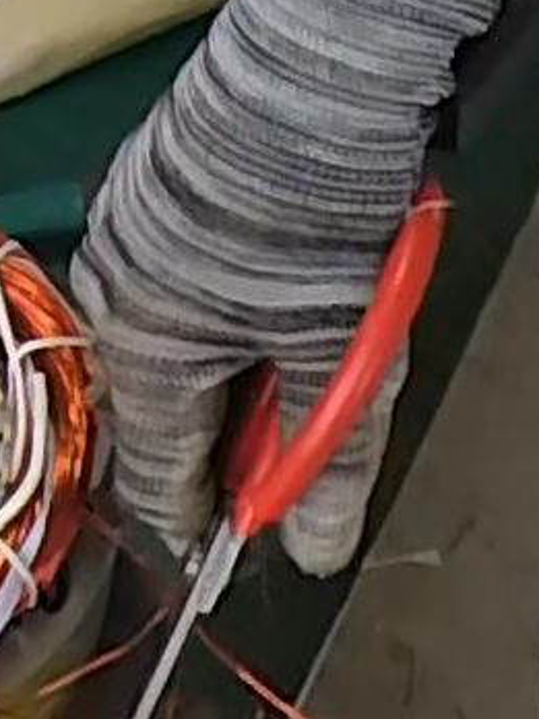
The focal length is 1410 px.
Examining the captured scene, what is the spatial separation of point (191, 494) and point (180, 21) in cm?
31.1

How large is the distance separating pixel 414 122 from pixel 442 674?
102.1 cm

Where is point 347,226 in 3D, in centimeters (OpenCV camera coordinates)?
(1.6, -2.8, 29.5)

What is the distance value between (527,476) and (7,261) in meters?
1.02

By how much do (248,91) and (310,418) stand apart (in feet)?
0.23

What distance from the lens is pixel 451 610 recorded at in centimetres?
128.2

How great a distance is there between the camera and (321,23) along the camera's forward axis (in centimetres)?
28.4

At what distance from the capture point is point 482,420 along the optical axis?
133.2 centimetres

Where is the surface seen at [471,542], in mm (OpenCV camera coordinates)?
(177, 158, 1308)

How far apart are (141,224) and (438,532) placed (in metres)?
1.02

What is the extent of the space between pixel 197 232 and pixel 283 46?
0.142ft

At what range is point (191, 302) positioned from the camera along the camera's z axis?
0.30 metres

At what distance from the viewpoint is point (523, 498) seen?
4.352 ft

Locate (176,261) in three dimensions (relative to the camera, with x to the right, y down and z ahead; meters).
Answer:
(-0.020, -0.021, 0.300)

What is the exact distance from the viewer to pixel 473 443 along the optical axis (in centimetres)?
132.6

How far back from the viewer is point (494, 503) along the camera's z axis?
131.9 cm

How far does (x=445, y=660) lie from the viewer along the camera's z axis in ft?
4.15

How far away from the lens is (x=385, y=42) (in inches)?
11.13
